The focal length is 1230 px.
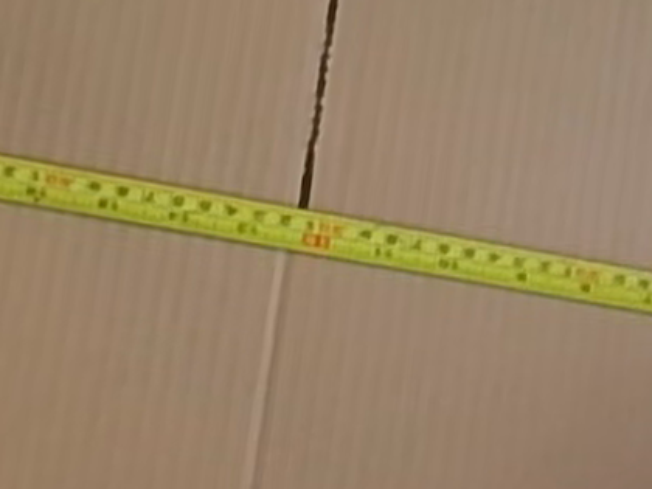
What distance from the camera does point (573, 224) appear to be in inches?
18.63

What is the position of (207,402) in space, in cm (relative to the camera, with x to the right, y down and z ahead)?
(-4.2, 5.7, 43.9)

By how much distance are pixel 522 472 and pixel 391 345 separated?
0.068m

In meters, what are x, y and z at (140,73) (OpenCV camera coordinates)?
(-0.068, -0.062, 0.458)

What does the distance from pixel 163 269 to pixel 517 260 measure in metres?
0.132

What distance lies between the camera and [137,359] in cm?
43.9

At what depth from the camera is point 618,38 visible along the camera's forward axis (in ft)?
1.592

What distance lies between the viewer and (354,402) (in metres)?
0.448

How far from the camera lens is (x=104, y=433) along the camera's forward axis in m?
0.434

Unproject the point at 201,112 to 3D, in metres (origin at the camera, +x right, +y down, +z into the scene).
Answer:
(-0.046, -0.048, 0.459)

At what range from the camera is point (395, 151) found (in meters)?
0.466

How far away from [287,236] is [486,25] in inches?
4.46

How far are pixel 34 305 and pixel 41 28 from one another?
0.101m

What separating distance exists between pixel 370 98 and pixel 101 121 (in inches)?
3.92

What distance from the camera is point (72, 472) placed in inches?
16.96

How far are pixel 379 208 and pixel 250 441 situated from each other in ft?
0.324

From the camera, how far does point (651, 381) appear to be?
467 millimetres

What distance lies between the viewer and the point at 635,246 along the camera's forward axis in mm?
475
